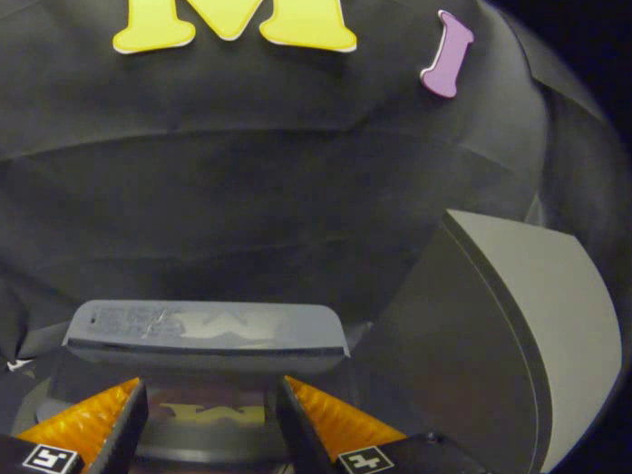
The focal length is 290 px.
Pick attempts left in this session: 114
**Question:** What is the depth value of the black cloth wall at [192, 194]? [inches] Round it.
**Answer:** 20 inches

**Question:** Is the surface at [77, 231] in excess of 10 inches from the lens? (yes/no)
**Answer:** yes

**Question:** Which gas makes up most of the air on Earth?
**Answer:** Nitrogen.

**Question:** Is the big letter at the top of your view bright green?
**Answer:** No, it's yellow.

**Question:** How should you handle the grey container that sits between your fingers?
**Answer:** Line up the fingers on either side of it and close them gently, keeping it level as you lift.

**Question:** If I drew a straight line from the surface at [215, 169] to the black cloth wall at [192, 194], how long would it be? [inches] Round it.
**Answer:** 3 inches

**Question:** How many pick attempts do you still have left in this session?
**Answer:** There are 114 pick attempts left.

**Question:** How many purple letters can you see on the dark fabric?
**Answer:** There is one purple letter on the fabric.

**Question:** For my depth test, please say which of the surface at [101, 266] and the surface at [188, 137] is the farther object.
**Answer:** the surface at [101, 266]

